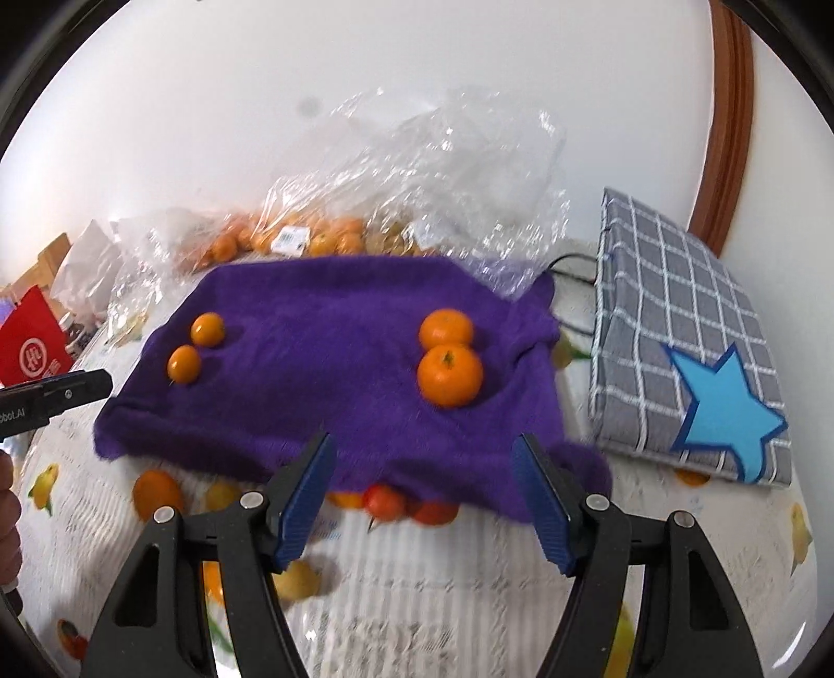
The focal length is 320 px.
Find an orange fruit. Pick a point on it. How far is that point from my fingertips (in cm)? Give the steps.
Where the fingertips would meet: pixel (425, 443), depth ≈ 12.9 cm
Orange fruit: pixel (450, 373), depth ≈ 19.6 cm
Forward = object depth − fingertip depth = 19.6 − 12.9 = 6.7 cm
Right of the fingertips ≈ 1.5 cm
Down from the fingertips ≈ -2.5 cm
Distance = √(forward² + right² + down²) = √(6.7² + 1.5² + (-2.5)²) = 7.3 cm
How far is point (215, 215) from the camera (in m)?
0.393
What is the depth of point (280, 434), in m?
0.199
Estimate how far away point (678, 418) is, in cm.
17.8
